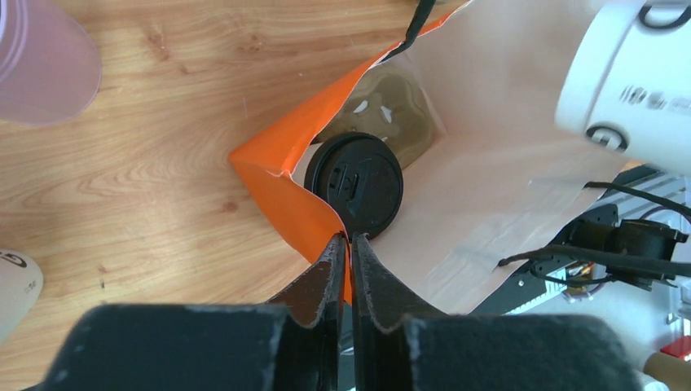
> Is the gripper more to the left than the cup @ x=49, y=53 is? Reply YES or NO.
NO
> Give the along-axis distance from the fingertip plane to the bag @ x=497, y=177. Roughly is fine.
Approx. 10 cm
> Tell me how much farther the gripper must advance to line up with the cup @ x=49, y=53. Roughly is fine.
Approx. 13 cm
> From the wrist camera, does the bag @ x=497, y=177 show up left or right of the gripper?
Right
